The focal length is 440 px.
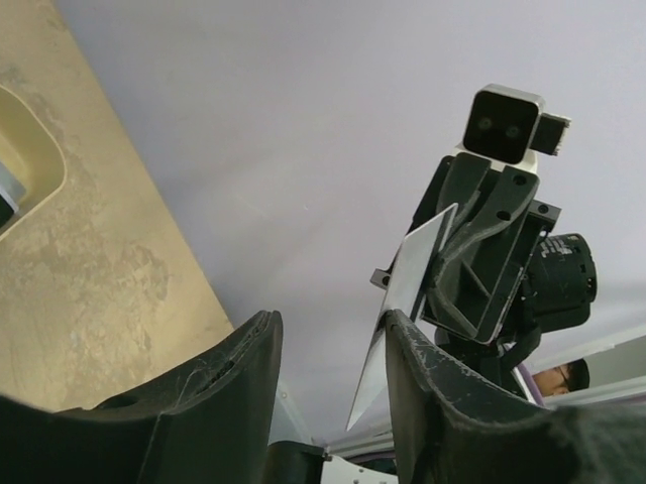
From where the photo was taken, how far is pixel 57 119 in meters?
0.482

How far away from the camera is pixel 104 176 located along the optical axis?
52.4cm

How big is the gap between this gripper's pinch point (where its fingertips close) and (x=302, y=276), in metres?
0.542

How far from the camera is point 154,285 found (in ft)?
1.808

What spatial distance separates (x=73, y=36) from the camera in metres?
0.547

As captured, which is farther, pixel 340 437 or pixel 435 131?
pixel 340 437

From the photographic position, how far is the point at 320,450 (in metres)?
0.475

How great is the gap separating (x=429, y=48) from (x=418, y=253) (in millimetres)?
471

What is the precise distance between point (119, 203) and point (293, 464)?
36.0 centimetres

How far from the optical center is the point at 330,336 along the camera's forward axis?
726 mm

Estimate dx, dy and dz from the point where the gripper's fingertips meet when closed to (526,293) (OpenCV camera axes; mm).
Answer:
(144, 11, 155)

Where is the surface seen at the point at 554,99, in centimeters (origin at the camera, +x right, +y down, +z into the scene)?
(33.0, -20.4, 59.3)

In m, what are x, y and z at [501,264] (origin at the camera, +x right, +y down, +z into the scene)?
(0.100, 0.013, 0.235)

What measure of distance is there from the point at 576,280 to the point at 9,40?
0.566 metres

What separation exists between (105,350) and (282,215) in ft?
0.971

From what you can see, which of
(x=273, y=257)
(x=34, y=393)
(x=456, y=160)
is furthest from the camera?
(x=273, y=257)

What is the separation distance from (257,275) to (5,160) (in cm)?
36.4

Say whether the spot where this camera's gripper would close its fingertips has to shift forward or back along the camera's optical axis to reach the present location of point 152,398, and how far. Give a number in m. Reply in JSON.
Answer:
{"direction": "back", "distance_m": 0.075}

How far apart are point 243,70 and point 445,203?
0.429 meters

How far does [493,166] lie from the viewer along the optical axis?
27.4cm

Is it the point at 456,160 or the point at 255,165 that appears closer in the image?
the point at 456,160

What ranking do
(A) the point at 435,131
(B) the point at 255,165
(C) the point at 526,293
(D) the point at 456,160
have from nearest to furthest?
(D) the point at 456,160
(C) the point at 526,293
(A) the point at 435,131
(B) the point at 255,165

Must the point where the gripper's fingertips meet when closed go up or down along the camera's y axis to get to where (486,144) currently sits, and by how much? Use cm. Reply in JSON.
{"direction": "up", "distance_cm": 9.0}

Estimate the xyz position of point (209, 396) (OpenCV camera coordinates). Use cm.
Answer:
(-1.9, 2.7, 7.6)

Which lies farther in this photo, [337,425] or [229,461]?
[337,425]

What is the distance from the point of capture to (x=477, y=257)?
0.775 feet

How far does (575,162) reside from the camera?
629 mm
